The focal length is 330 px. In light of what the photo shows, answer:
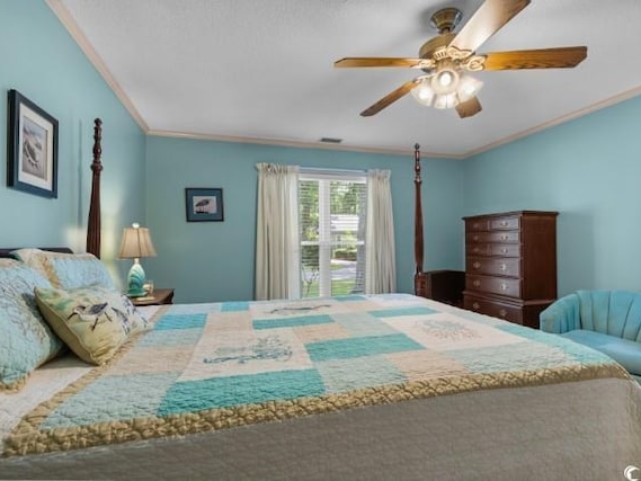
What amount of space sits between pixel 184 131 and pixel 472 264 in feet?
11.9

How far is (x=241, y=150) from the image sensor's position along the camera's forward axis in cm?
401

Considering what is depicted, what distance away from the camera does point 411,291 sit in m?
4.64

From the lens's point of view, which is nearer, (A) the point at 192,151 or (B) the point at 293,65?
(B) the point at 293,65

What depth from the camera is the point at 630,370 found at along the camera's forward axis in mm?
2079

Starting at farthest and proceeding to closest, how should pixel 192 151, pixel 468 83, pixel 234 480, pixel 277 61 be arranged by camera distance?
pixel 192 151, pixel 277 61, pixel 468 83, pixel 234 480

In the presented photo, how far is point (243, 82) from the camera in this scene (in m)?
2.60

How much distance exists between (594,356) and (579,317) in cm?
216

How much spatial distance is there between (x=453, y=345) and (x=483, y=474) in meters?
0.43

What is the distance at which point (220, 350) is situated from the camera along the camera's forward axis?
125cm

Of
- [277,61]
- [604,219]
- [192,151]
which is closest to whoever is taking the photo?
[277,61]

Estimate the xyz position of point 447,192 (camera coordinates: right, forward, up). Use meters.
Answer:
(1.87, 4.82, 0.71)

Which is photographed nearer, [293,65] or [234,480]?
[234,480]

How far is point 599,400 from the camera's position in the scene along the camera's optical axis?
3.39 feet

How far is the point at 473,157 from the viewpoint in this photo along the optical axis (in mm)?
4663

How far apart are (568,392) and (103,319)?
1557 millimetres

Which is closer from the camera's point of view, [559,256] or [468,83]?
[468,83]

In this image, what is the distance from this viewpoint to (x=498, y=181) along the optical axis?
4.21 metres

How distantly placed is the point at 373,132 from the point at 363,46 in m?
1.72

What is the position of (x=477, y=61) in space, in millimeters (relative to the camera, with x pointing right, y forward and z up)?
(818, 1712, 934)

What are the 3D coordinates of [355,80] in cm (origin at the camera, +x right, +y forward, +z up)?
(27, 254, 122)

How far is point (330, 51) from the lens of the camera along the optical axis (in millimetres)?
2149

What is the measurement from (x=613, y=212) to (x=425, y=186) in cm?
220
